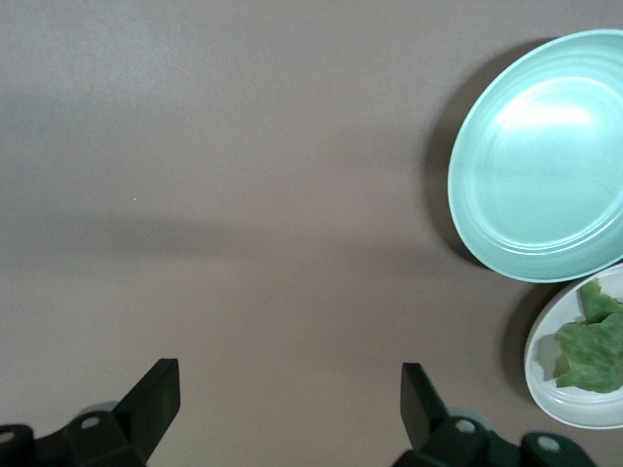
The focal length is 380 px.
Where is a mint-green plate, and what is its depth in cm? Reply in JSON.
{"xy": [535, 177], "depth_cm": 31.9}
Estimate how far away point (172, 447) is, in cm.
42.1
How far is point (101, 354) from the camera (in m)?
0.376
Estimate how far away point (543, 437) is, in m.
0.099
